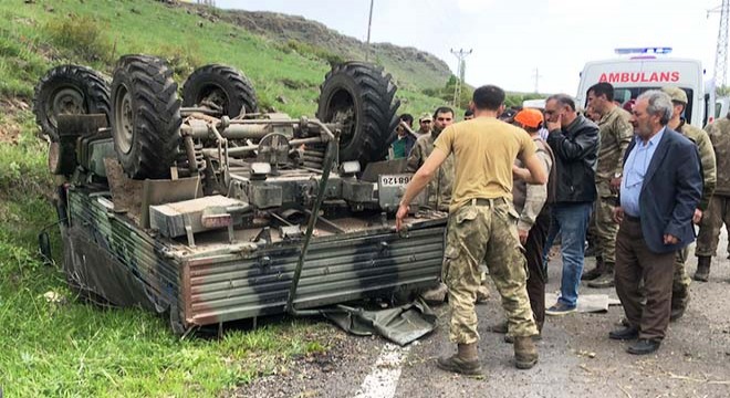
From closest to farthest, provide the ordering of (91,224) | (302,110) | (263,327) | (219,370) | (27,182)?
1. (219,370)
2. (263,327)
3. (91,224)
4. (27,182)
5. (302,110)

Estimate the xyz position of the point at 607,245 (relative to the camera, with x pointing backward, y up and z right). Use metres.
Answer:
(-6.38, -0.44, 2.28)

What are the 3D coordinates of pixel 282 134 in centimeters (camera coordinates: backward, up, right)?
(-584, 56, -71)

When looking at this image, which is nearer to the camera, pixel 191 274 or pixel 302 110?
pixel 191 274

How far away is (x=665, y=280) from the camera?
4.46 meters

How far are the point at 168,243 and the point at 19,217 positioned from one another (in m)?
3.94

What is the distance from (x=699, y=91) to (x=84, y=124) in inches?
310

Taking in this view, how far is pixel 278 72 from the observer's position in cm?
2398

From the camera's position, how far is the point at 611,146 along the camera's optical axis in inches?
250

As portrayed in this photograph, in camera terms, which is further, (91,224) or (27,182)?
(27,182)

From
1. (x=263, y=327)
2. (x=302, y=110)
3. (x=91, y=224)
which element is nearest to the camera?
(x=263, y=327)

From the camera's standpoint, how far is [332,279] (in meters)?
4.89

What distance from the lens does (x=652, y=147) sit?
4488 millimetres

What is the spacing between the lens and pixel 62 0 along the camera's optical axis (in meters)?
24.7

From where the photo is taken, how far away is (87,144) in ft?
20.5

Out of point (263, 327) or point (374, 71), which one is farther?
point (374, 71)

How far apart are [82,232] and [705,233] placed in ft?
19.3

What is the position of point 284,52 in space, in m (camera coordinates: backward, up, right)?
(-35.06, 7.55, -4.13)

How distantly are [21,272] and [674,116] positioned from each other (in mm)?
6112

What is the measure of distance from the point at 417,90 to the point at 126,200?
42.9 meters

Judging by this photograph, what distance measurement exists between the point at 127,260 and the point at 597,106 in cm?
431

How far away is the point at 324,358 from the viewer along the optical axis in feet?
14.1

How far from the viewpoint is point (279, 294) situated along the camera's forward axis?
4.66 m
